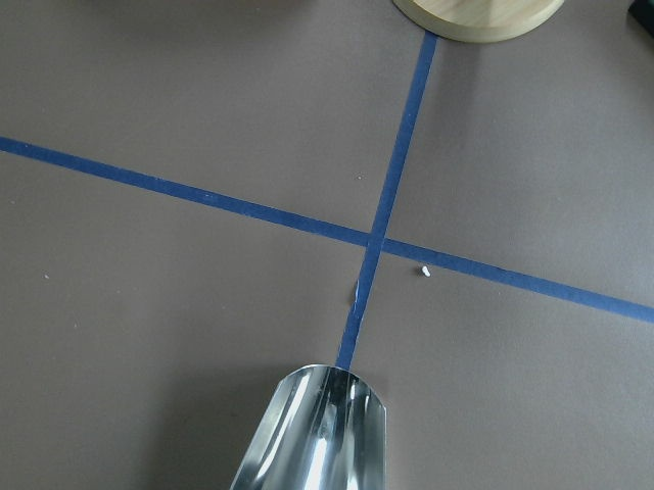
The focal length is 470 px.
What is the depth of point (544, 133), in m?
0.334
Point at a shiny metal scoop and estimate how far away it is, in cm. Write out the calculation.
Position in the image: (319, 439)
Edges: (259, 427), (384, 427)
Span in pixels = 384 - 259 = 125 px
Physical span: about 8.1 cm
Depth = focal length * physical span / span in pixels = 470 * 8.1 / 125 = 30.5 cm
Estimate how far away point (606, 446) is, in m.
0.312
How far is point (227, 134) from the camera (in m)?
0.338
